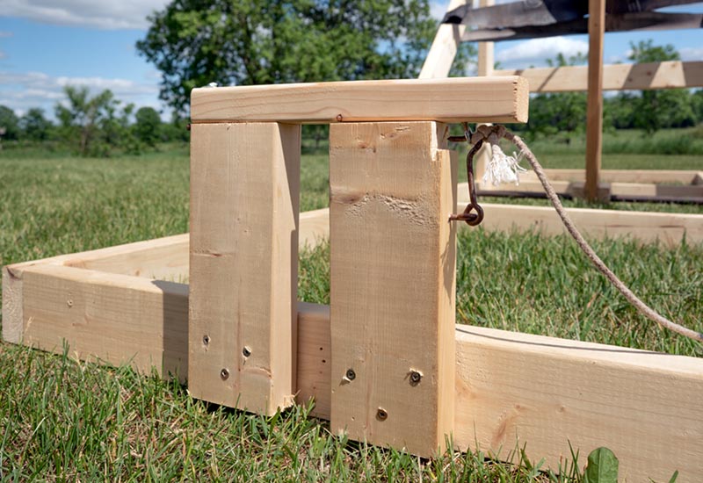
the wood plank at (367, 101) overall length:
294 mm.
the vertical wooden board at (393, 283) grasp width:
105 mm.
larger in reality the rusty metal hook or the vertical wooden board at (393, 283):
The vertical wooden board.
the wood plank at (367, 101) width (real):
32 mm.
the rusty metal hook camera distance:
896 mm.
